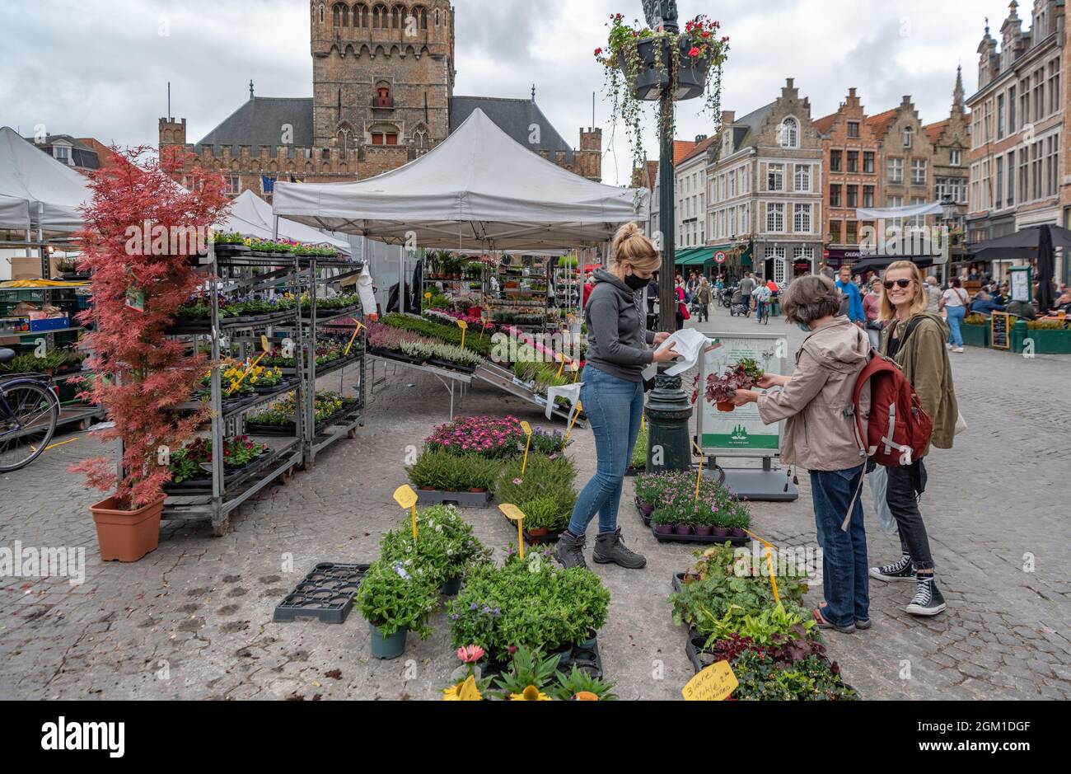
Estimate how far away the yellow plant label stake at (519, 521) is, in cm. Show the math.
Opposite edges: (500, 503), (523, 558)
Actual size ≈ 31.2 cm
Apparent size = √((523 - 500)² + (558 - 503)²) = 60 px
Focal length ≈ 730 px
Depth = focal length × actual size / apparent size = 730 × 31.2 / 60 = 379.6 cm
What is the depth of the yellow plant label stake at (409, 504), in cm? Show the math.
Opposite edges: (394, 490), (417, 537)
Actual size ≈ 28.1 cm
Apparent size = √((417 - 394)² + (537 - 490)²) = 52 px
Depth = focal length × actual size / apparent size = 730 × 28.1 / 52 = 394.5 cm
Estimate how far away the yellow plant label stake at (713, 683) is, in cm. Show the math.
Opposite edges: (684, 684), (738, 684)
Actual size ≈ 19.9 cm
Apparent size = 738 - 684 = 54 px
Depth = focal length × actual size / apparent size = 730 × 19.9 / 54 = 269.0 cm
